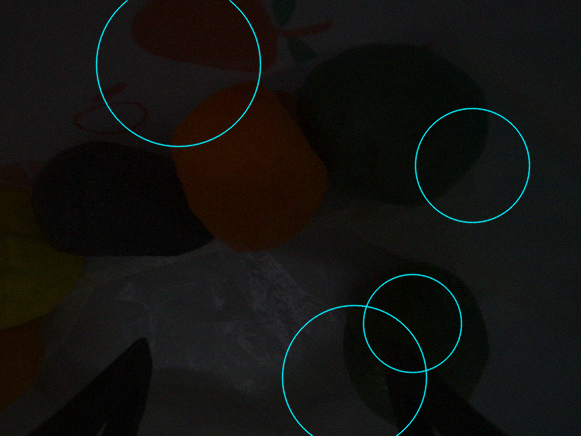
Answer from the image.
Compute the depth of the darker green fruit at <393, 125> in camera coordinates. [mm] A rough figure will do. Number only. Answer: 98
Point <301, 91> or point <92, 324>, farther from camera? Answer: point <92, 324>
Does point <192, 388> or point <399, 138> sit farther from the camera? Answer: point <192, 388>
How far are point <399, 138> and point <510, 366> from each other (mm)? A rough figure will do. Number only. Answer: 174
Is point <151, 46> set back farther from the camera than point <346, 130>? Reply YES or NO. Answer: YES
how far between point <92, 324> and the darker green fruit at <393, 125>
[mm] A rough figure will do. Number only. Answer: 207
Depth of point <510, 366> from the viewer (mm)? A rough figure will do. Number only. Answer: 175
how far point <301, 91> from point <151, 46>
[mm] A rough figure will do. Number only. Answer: 102
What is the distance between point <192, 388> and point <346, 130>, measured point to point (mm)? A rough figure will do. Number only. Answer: 178
